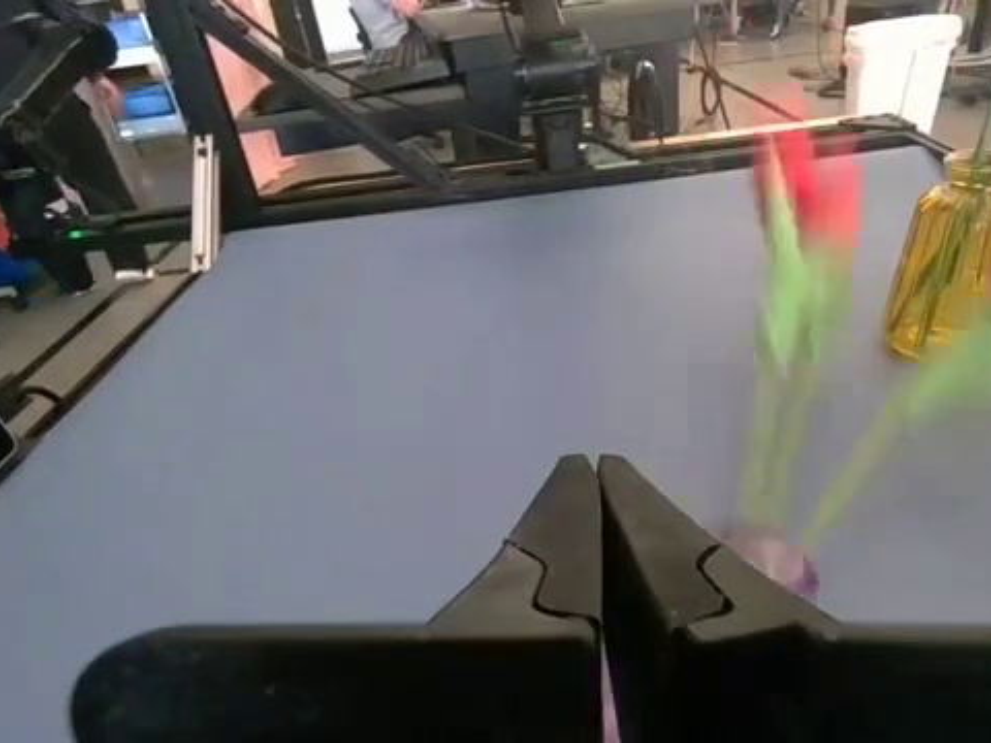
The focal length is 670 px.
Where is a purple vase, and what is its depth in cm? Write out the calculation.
Position in the image: (758, 543)
Edge pixels: (733, 527), (819, 584)
Size in pixels = √((819 − 733)² + (584 − 527)²) = 103 px
Physical size ≈ 4.2 cm
Depth = focal length × physical size / size in pixels = 670 × 4.2 / 103 = 27.3 cm
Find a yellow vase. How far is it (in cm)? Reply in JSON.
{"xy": [969, 236], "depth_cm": 34.9}
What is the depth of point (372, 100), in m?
1.047
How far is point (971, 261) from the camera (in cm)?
35.3
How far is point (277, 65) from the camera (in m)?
0.666
